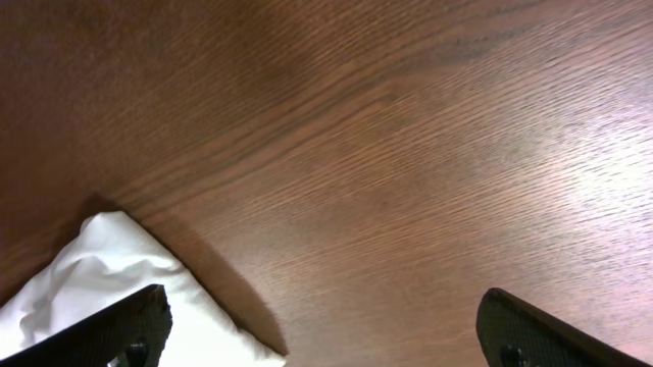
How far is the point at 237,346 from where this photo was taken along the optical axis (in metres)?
0.27

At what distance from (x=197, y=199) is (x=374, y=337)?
16.8cm

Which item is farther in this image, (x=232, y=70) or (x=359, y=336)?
(x=359, y=336)

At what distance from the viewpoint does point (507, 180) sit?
180 mm

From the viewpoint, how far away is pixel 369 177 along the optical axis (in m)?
0.19

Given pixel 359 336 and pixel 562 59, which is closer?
pixel 562 59

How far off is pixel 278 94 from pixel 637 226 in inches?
8.20

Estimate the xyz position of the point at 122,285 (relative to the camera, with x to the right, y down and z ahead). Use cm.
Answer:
(-15.1, 7.8, 24.7)

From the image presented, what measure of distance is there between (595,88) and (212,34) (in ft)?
0.62

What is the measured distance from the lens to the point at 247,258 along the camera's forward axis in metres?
0.24

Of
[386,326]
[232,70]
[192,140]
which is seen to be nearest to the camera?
[232,70]

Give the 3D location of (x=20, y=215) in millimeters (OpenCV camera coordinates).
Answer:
(-240, 26, 260)

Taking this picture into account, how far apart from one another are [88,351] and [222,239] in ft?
0.57

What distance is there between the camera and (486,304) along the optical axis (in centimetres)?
9.1

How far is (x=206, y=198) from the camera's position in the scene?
22.0 cm

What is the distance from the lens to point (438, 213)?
0.20 m

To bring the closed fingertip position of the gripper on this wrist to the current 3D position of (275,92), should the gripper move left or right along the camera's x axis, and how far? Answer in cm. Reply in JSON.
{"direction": "left", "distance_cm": 2.6}

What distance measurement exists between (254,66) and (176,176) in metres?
0.09

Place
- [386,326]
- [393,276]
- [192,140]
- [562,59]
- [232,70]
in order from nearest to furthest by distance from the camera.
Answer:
[562,59] < [232,70] < [192,140] < [393,276] < [386,326]

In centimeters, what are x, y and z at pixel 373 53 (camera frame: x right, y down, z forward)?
(2.5, -6.3, 16.3)

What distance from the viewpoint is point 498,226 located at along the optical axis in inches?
7.60

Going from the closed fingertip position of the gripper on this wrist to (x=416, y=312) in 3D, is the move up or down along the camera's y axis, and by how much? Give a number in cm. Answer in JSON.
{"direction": "down", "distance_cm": 5.8}

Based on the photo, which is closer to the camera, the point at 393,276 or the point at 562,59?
the point at 562,59

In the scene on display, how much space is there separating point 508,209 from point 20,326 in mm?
396

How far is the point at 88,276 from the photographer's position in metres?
0.25

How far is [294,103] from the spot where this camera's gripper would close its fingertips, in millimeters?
117

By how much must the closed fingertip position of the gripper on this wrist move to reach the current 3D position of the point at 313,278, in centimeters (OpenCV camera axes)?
(-0.7, 3.4, 14.2)
